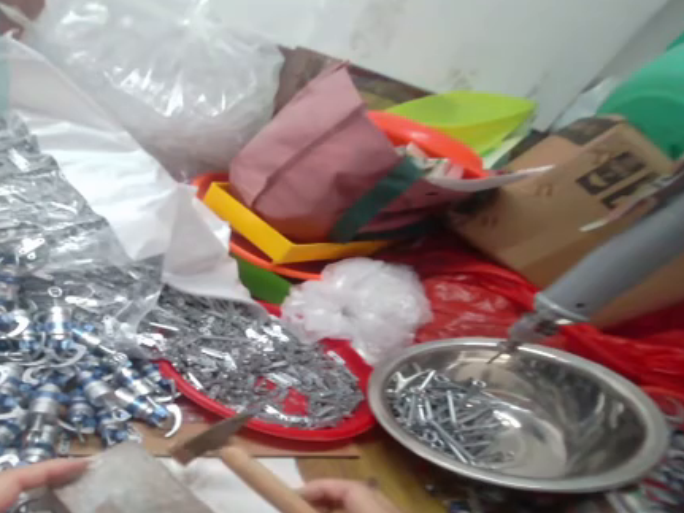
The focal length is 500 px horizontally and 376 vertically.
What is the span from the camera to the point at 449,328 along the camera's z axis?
0.58m

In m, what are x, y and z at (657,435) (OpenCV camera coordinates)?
(0.221, 0.176, 0.414)

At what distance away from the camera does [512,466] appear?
45.6 cm

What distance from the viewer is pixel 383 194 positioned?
1.673 ft

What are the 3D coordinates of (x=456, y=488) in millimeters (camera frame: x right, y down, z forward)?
(97, 259, 423)

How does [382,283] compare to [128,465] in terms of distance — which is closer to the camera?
[128,465]

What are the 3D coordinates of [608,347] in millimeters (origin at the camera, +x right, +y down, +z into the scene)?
(256, 129, 587)

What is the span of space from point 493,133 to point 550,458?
52.2cm

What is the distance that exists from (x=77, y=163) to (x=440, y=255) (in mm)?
428

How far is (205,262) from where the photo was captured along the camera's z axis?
1.547ft

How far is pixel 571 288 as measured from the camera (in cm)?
35.2

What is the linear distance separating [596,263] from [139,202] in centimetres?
35.2

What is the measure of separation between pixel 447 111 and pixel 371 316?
41.0 centimetres

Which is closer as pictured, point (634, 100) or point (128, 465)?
point (128, 465)

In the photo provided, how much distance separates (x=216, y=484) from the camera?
310 mm

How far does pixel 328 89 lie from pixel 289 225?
16.1 cm

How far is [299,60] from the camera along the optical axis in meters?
0.78

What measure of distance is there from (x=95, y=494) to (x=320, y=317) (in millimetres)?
345

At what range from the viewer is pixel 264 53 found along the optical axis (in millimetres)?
652

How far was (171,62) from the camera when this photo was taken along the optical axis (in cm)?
52.9
